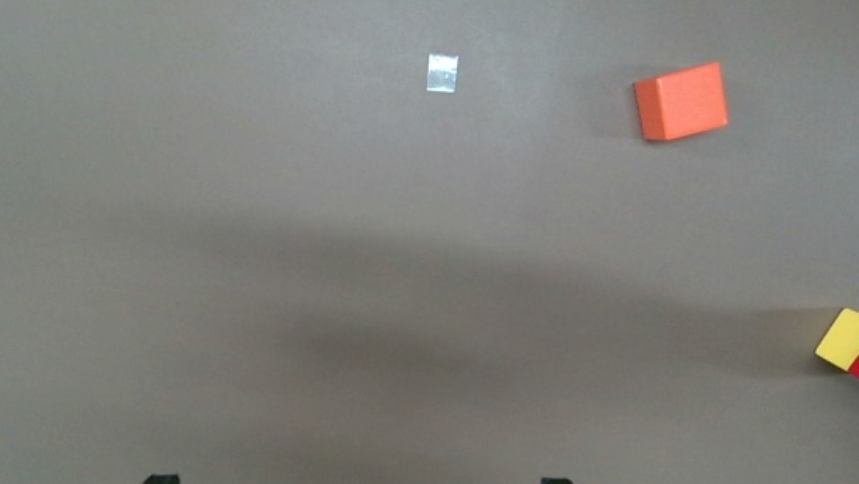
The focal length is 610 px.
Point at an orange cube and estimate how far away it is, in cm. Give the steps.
Pixel: (680, 104)
Edge pixels: (674, 73), (690, 134)
Apparent size = √((690 - 674)² + (134 - 73)²) = 63 px
True size ≈ 4.8 cm
Distance from the camera = focal length × true size / apparent size = 610 × 4.8 / 63 = 46.5 cm
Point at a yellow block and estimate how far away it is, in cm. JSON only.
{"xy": [855, 329], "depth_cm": 52.3}
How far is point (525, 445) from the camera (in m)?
0.578
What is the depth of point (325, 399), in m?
0.573
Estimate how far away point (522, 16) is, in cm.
50.3
